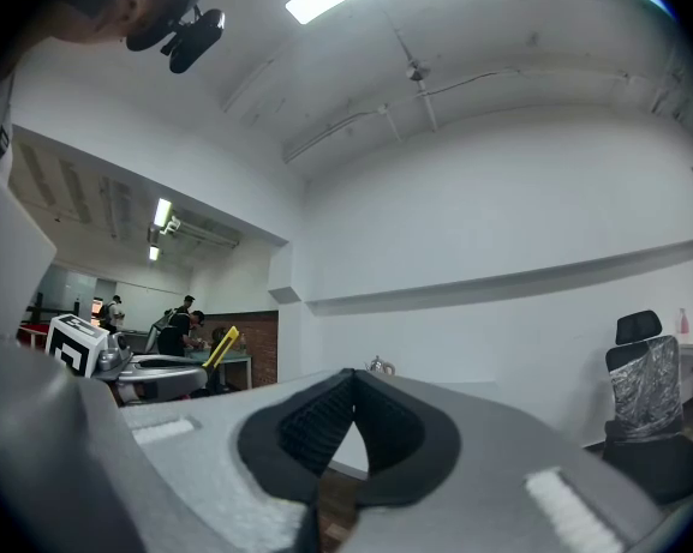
**Question:** Next, the distance between the spot at pixel (503,196) and the spot at (223,344). (Unit: m) Round it.
**Answer:** 1.58

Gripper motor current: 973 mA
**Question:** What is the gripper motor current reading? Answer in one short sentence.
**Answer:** The gripper motor current is 973 mA.

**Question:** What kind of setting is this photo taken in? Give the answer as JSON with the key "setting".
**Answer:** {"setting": "an indoor workspace with white walls and ceiling lights"}

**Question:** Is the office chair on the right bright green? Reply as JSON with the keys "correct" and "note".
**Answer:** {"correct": false, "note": "The office chair on the right is black, not bright green."}

**Question:** the spot at pixel (217,169) or the spot at (223,344) nearer to camera
**Answer:** spot at (223,344)

**Question:** Give me the depth of the spot at pixel (503,196). (Unit: m) Round it.
**Answer:** 0.95

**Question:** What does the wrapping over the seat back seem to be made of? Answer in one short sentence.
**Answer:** It seems to be made of clear plastic film.

